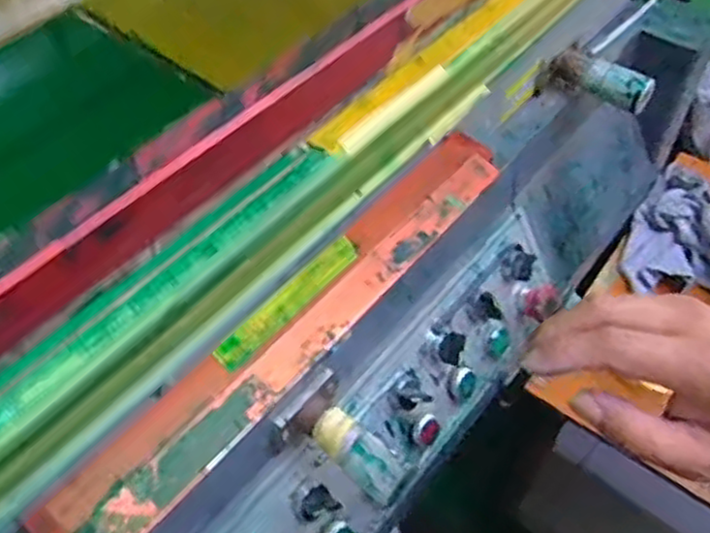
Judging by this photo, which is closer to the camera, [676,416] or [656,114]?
[676,416]

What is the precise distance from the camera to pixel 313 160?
52.7 cm

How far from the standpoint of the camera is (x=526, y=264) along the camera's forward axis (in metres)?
0.67

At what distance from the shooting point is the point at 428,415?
622mm

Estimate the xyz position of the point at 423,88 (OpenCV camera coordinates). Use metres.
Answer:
(0.058, -0.152, 0.580)

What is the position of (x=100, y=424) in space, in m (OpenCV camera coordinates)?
(-0.149, 0.091, 0.408)

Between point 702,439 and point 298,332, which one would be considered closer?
point 702,439

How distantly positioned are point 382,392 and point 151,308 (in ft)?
0.74

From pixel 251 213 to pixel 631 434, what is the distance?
274mm

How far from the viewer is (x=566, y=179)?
0.72 m

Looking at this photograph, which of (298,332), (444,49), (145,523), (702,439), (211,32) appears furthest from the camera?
(211,32)

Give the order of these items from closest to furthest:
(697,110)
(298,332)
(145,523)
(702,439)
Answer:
(702,439) → (145,523) → (298,332) → (697,110)

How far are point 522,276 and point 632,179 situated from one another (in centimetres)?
23.4

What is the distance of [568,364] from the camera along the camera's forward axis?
34.1cm

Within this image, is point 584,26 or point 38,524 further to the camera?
point 584,26

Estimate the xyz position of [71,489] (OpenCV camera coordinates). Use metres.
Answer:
(-0.153, 0.119, 0.381)

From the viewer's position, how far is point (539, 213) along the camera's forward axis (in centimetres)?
70.3

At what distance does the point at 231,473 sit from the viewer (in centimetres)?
50.1

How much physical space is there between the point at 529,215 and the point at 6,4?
1.975ft

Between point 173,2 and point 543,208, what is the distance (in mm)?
433

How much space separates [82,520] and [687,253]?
72.7 cm

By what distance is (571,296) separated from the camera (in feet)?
2.55

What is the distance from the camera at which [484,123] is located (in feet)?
2.02
